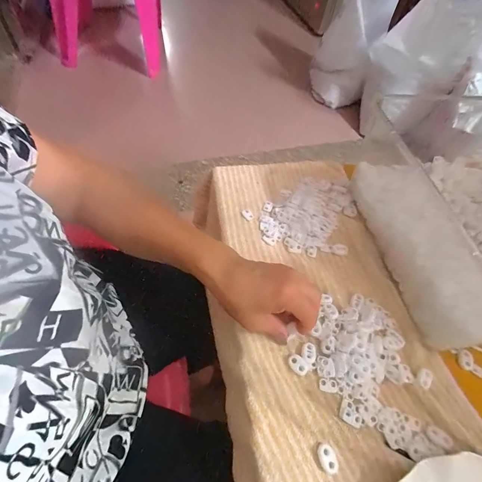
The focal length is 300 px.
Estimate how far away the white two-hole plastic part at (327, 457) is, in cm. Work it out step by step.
Opposite edges: (322, 442), (332, 475)
Physical size ≈ 3.1 cm
Size in the image = sqrt((332 - 322)^2 + (475 - 442)^2) = 34 px
Distance from the camera = focal length * physical size / size in the image = 300 * 3.1 / 34 = 27.4 cm
